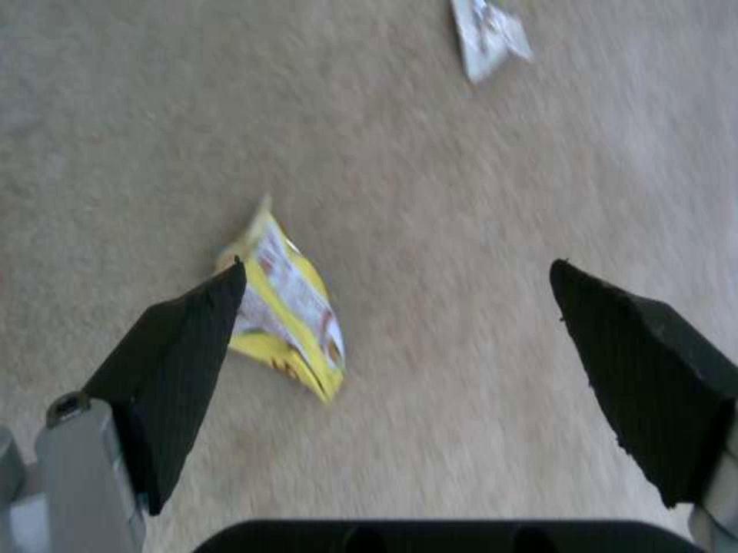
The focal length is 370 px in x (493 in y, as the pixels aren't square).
distance camera to point (689, 481): 7 cm
can see the crumpled yellow snack wrapper: 1
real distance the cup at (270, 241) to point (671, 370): cup not found
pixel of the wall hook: can't see any wall hook
point (596, 340) range from camera: 10 cm
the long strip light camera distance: no long strip light in view
